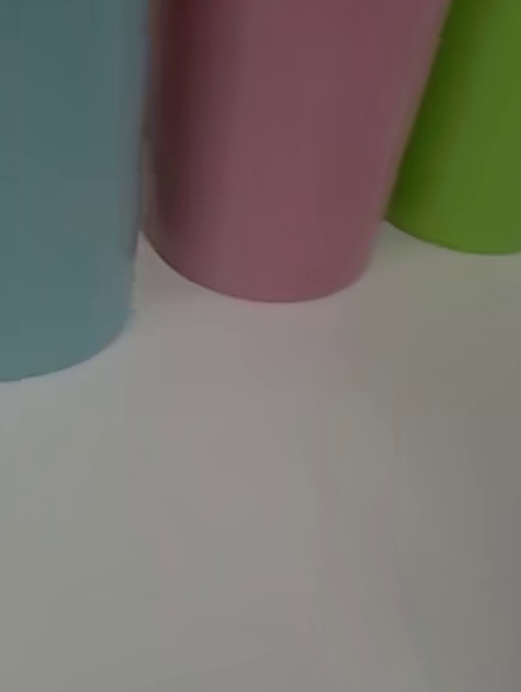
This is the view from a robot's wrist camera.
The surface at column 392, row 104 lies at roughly 0.456 m from the camera.
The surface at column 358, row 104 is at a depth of 0.444 m.
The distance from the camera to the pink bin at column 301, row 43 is 0.415 m.
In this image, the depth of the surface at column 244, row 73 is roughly 0.429 m.
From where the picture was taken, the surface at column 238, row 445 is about 0.428 m away.
